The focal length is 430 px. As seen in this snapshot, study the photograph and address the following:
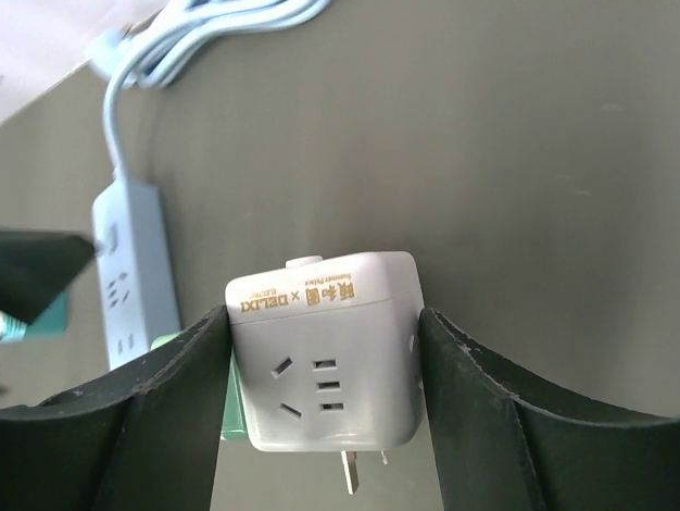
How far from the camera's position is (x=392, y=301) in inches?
4.78

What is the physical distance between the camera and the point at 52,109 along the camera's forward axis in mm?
436

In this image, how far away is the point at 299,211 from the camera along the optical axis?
21.9 cm

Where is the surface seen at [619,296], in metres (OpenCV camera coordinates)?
(0.089, 0.013, 0.134)

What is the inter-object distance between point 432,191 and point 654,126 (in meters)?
0.076

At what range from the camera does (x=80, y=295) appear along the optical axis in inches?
14.36

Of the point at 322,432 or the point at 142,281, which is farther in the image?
the point at 142,281

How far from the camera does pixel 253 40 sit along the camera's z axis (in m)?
0.251

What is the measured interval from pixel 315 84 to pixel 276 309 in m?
0.138

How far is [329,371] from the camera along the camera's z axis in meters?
0.125

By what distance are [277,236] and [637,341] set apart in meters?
0.163

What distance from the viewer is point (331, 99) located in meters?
0.212

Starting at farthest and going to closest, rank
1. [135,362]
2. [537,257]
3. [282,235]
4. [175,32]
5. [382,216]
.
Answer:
[175,32], [282,235], [382,216], [537,257], [135,362]

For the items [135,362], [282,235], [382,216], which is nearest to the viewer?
[135,362]

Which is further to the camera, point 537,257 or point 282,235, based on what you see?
point 282,235

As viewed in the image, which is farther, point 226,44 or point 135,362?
point 226,44

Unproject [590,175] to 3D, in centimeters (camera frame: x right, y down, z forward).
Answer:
(8.4, -2.7, 14.2)

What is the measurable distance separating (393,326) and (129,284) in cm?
20.3

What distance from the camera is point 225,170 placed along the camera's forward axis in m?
0.258

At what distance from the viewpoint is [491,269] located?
0.521ft

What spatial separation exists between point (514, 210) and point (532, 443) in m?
0.108

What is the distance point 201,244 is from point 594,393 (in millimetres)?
220

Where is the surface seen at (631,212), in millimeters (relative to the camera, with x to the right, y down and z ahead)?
(93, -14, 134)
